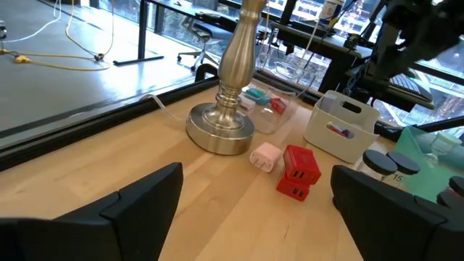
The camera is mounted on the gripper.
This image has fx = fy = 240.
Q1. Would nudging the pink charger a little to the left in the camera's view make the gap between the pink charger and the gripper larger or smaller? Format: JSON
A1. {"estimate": "smaller"}

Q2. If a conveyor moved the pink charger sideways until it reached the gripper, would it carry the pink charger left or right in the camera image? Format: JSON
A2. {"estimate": "left"}

